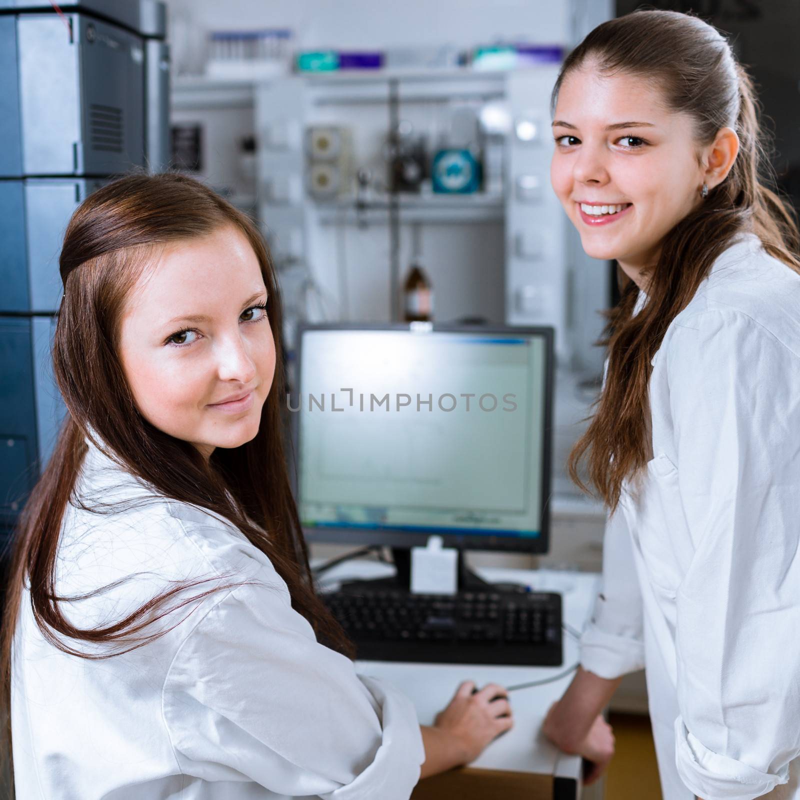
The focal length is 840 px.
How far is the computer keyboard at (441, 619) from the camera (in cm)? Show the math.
Opposite edges: (332, 614), (562, 622)
Actual size ≈ 33.9 cm
Size in the image = √((562 − 332)² + (622 − 614)²) = 230 px
Depth = focal length × actual size / size in the image = 840 × 33.9 / 230 = 123.8 cm
